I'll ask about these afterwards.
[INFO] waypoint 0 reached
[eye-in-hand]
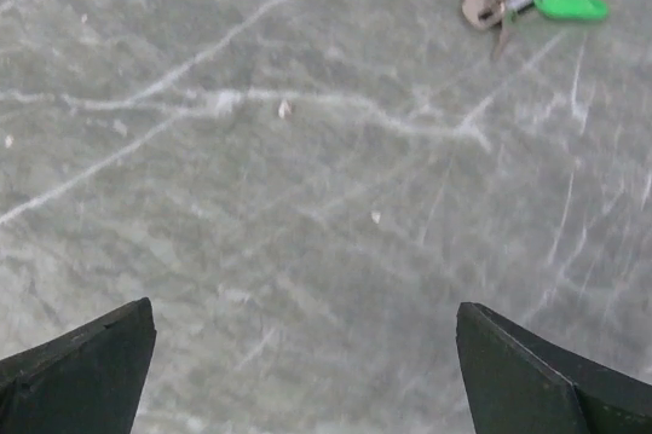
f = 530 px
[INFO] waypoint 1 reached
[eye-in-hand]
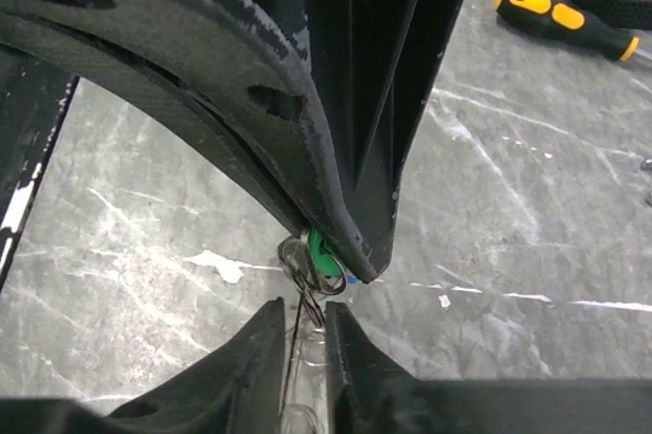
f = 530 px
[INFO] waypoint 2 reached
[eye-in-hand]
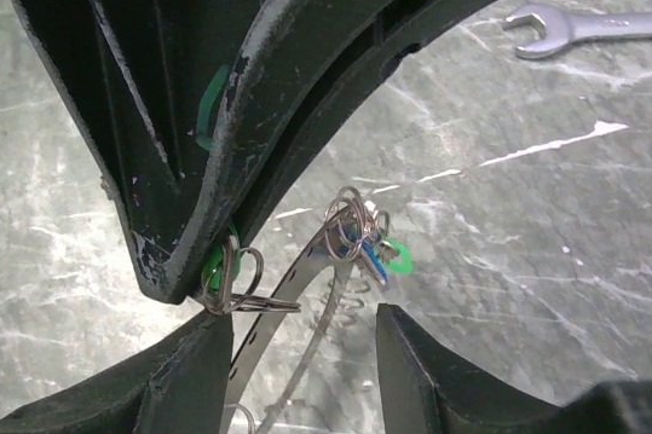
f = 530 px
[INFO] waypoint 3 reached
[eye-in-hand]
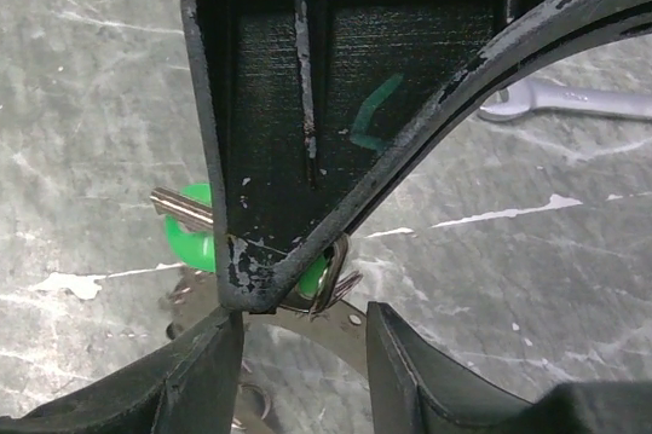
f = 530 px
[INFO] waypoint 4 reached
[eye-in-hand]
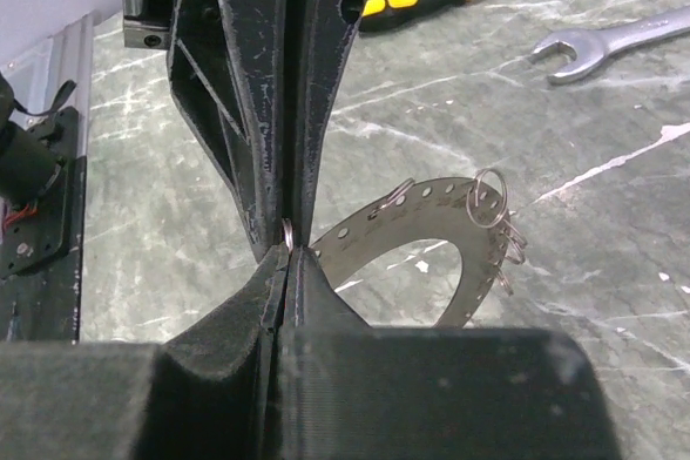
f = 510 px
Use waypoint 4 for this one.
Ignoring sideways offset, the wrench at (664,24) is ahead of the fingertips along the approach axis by 21.0 cm.
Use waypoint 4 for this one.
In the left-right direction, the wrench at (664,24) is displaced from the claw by 22.9 cm to the right.
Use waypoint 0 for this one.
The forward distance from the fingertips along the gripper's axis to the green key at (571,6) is 22.8 cm.
